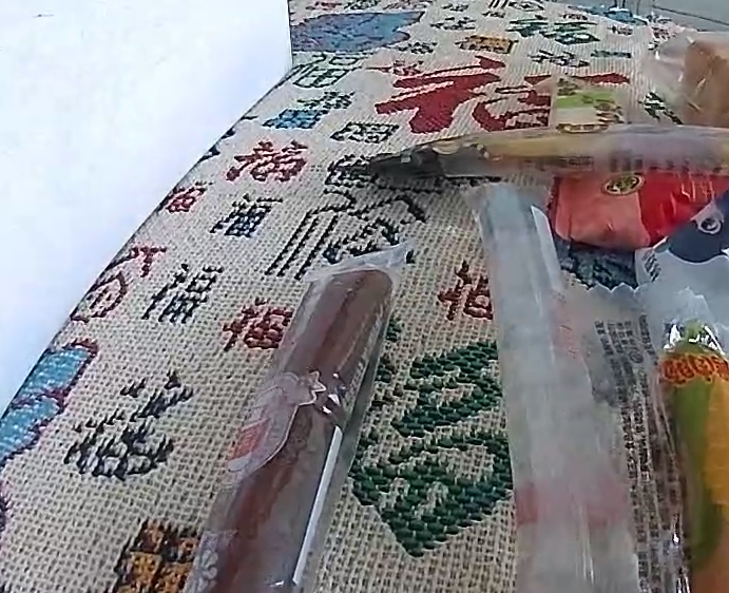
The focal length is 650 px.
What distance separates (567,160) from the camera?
0.197 m

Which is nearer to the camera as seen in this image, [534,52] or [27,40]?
[27,40]

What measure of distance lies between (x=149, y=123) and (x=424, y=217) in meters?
0.104

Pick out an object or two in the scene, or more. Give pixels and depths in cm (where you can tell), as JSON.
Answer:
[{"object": "orange corn sausage", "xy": [723, 492], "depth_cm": 9.8}, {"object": "long dark-tipped packet", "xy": [669, 149], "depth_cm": 18.5}, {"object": "red packet", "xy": [669, 207], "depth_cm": 17.7}, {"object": "white-blue packet", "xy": [723, 269], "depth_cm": 13.8}, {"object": "brown sausage stick", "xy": [294, 461], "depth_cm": 12.1}, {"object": "clear pale stick", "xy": [552, 438]}]

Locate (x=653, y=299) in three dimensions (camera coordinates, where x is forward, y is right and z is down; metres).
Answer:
(0.150, 0.070, -0.002)

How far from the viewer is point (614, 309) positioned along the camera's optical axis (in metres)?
0.172

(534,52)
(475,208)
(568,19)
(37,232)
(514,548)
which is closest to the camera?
(514,548)

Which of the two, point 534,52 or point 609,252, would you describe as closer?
point 609,252

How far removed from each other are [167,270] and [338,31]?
0.889 feet

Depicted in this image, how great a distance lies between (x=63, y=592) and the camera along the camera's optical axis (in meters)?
0.117

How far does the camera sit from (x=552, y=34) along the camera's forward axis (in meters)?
0.400

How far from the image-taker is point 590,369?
0.499 feet

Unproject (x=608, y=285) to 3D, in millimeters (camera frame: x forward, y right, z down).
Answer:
(180, 70, -5)

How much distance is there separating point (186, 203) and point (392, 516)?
154 mm

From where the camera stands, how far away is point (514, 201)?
0.201 m

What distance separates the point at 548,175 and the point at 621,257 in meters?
0.036

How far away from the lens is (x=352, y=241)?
205 millimetres

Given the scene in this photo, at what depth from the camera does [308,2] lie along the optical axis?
47.9cm
